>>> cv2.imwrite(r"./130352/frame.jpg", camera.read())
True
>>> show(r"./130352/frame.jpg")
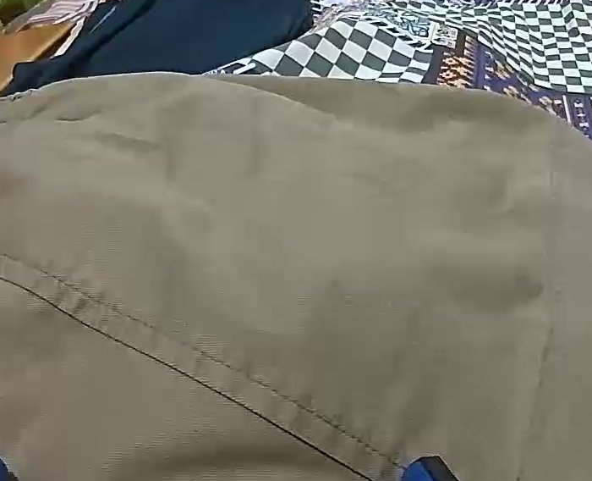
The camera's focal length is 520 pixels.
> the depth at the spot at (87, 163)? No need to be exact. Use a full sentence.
The spot at (87, 163) sits 17 centimeters from the camera.
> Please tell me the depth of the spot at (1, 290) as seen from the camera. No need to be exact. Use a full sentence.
Along the camera's viewing axis, the spot at (1, 290) is 13 centimeters out.
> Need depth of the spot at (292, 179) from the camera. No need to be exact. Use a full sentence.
The spot at (292, 179) lies at roughly 18 centimeters from the camera.
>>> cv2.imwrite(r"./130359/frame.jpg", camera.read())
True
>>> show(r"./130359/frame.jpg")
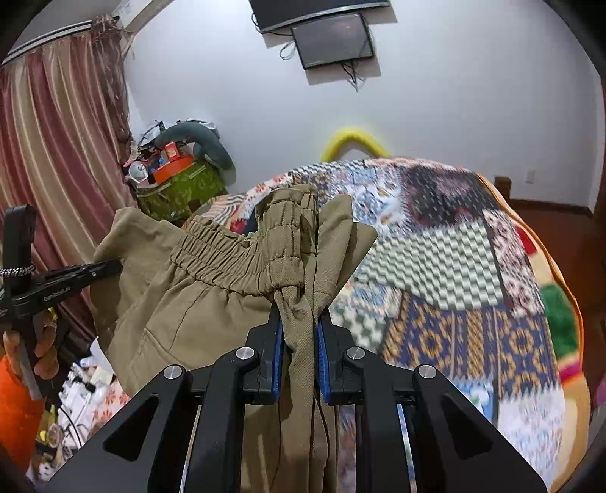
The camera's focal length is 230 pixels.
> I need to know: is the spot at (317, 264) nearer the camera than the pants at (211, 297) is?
yes
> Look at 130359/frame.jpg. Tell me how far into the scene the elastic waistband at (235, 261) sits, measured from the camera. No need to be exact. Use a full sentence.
Seen from the camera, the elastic waistband at (235, 261) lies at a depth of 18 centimeters.
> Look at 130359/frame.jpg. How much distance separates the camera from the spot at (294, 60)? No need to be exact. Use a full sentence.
The distance from the camera to the spot at (294, 60) is 101 centimeters.
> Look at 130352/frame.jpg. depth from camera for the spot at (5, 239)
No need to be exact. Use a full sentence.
Seen from the camera, the spot at (5, 239) lies at a depth of 14 centimeters.
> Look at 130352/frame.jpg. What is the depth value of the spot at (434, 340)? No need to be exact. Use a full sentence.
Seen from the camera, the spot at (434, 340) lies at a depth of 14 centimeters.
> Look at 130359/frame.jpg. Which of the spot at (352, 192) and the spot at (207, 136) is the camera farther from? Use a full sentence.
Of the spot at (352, 192) and the spot at (207, 136), the camera is farther from the spot at (207, 136).
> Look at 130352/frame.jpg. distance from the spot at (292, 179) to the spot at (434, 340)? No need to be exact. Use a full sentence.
The 3D distance between the spot at (292, 179) and the spot at (434, 340) comes to 8 centimeters.
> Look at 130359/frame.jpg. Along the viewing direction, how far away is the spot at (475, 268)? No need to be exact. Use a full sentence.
The camera's distance to the spot at (475, 268) comes out to 33 centimeters.
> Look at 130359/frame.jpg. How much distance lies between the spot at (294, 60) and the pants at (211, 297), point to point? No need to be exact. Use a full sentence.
The distance separating the spot at (294, 60) and the pants at (211, 297) is roughly 140 centimeters.
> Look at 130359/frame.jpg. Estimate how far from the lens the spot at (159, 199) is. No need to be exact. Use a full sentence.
From the lens, the spot at (159, 199) is about 141 centimeters away.
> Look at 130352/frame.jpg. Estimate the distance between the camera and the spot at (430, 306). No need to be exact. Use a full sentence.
The spot at (430, 306) is at a depth of 14 centimeters.
